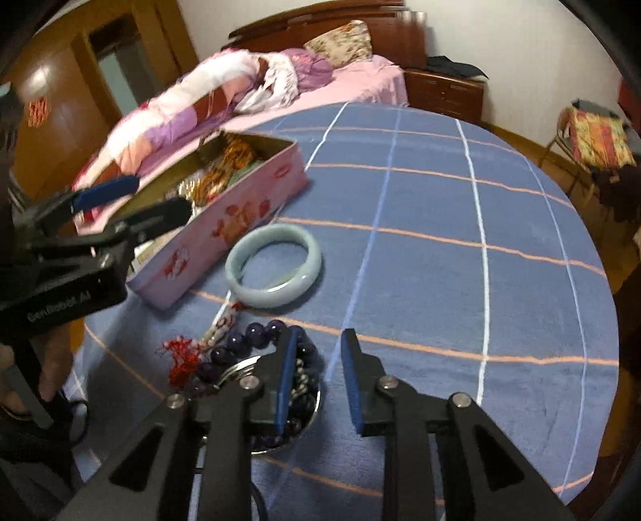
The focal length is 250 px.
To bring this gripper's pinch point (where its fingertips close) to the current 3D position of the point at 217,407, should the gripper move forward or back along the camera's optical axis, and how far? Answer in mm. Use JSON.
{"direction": "back", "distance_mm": 63}

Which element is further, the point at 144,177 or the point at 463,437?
the point at 144,177

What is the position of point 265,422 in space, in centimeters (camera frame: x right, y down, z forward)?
(-1.5, 4.6, 6.6)

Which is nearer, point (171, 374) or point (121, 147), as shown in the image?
point (171, 374)

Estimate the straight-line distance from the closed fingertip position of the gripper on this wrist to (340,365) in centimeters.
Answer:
2.5

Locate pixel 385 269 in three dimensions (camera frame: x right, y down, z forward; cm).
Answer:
(5.2, -0.3, 16.9)

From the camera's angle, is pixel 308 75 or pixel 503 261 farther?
pixel 308 75

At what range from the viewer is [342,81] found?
99.8cm

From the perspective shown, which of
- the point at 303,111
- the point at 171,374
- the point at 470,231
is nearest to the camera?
the point at 171,374

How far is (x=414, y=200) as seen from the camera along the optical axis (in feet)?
0.658

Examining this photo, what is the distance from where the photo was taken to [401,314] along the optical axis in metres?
0.148

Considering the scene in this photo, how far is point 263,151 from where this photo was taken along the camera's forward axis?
259 millimetres

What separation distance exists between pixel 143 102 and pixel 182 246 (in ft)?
11.958

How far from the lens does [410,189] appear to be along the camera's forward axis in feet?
0.686

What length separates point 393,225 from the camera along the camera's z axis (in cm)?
18.9

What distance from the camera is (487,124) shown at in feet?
4.212

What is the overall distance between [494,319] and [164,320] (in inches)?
9.83

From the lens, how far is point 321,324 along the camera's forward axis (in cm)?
15.5

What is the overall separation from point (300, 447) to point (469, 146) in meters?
0.346

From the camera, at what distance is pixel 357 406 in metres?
0.068

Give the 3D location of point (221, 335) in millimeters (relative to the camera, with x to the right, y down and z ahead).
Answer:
(-64, 43, 163)

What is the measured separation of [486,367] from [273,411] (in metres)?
0.126

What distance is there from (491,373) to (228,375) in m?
0.161

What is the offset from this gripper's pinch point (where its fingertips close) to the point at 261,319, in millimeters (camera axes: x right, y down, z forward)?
(-36, -5, 37)

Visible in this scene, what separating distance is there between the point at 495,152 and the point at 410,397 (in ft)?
1.033

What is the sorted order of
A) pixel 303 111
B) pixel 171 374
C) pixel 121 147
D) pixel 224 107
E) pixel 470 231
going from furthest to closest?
1. pixel 224 107
2. pixel 121 147
3. pixel 303 111
4. pixel 470 231
5. pixel 171 374

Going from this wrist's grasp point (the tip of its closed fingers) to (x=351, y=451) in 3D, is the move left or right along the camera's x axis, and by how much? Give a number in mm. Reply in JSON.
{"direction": "right", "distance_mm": 20}
